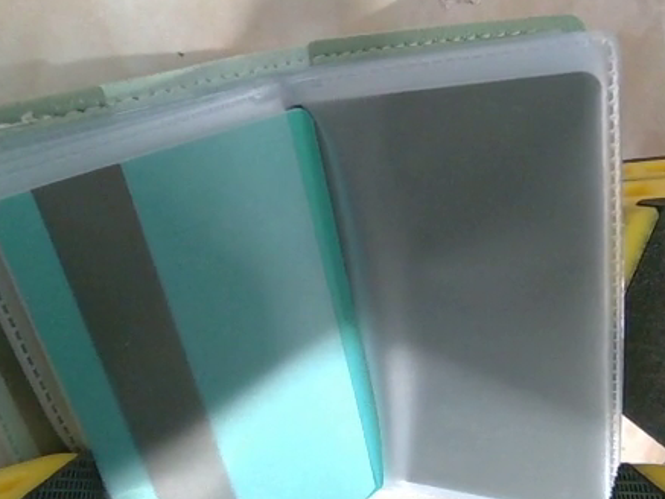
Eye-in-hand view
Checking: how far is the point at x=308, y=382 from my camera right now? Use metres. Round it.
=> Estimated at 0.11 metres.
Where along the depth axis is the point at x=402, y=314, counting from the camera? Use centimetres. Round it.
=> 11 centimetres, roughly.
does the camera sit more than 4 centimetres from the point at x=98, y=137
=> yep
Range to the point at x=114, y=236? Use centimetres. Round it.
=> 8 centimetres from the camera.
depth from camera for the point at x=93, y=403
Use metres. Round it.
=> Looks like 0.09 metres.
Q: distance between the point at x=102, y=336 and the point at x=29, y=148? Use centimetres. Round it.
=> It's about 3 centimetres.
